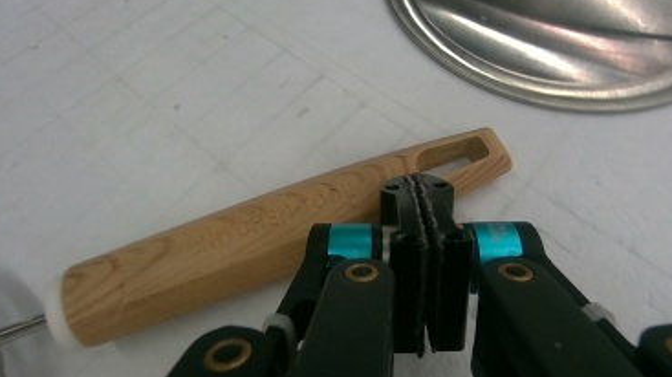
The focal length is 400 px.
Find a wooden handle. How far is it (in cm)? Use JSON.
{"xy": [260, 236], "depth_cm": 9.2}
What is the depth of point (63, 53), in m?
0.150
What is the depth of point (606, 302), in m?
0.103
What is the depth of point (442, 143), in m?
0.113
